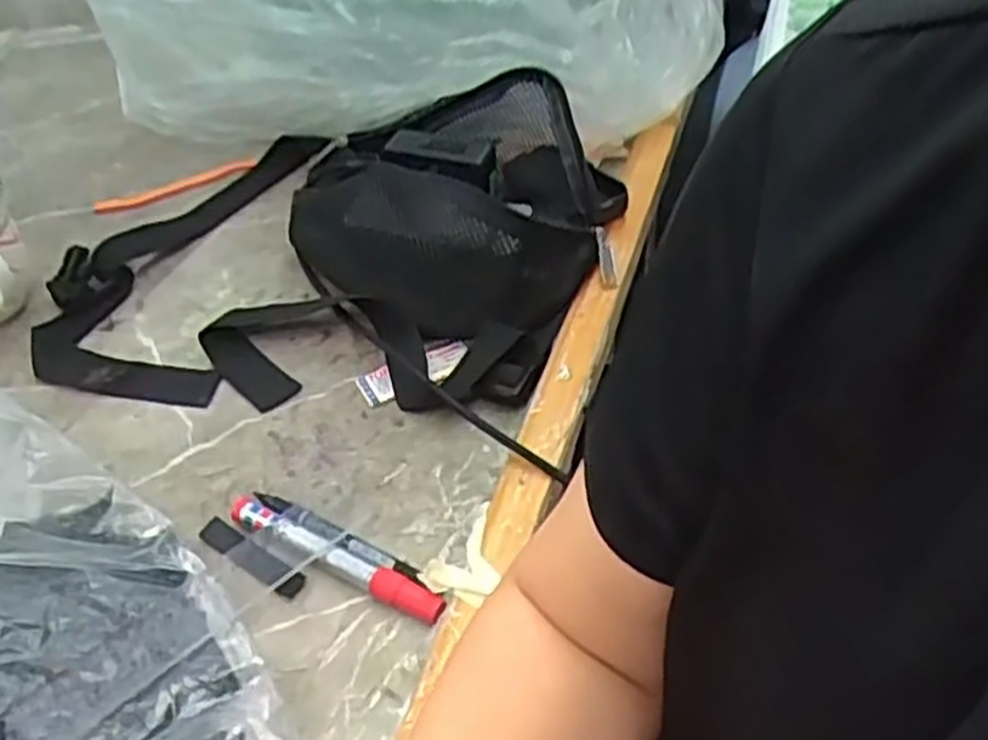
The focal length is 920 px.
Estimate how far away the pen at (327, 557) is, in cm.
48.9
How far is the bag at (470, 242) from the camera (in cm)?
62.5
